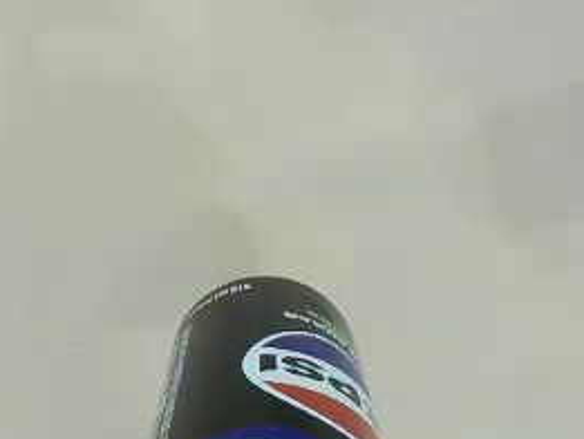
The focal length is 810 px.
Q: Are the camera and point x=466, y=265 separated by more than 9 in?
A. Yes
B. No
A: A
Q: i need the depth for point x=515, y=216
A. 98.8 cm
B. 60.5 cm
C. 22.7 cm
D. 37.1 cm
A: D
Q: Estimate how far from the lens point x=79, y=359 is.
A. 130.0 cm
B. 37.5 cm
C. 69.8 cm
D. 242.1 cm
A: B
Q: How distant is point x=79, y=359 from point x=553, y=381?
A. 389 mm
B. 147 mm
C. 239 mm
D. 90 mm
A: C
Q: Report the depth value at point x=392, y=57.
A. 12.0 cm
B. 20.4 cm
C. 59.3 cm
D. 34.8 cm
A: D
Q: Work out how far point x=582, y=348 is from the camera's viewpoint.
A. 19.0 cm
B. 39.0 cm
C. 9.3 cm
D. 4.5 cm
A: B
